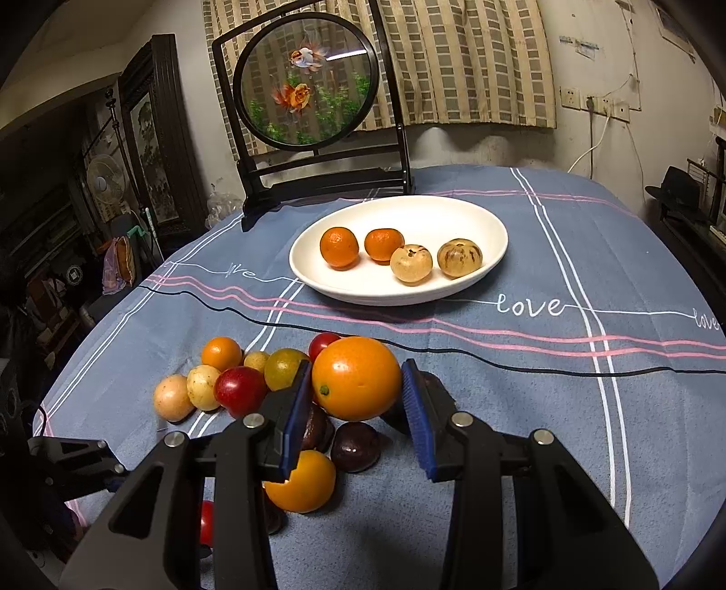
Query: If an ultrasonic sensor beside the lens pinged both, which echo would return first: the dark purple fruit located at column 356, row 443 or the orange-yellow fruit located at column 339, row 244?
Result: The dark purple fruit.
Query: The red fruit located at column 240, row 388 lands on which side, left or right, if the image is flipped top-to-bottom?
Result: Left.
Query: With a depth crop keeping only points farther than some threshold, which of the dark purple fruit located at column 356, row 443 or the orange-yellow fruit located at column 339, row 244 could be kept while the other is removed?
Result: The orange-yellow fruit.
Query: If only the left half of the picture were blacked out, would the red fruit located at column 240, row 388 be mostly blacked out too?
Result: Yes.
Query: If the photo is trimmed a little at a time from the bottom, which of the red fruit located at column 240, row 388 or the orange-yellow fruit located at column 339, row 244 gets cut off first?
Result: The red fruit.
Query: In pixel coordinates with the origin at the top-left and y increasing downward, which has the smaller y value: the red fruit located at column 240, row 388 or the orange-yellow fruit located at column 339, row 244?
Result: The orange-yellow fruit.
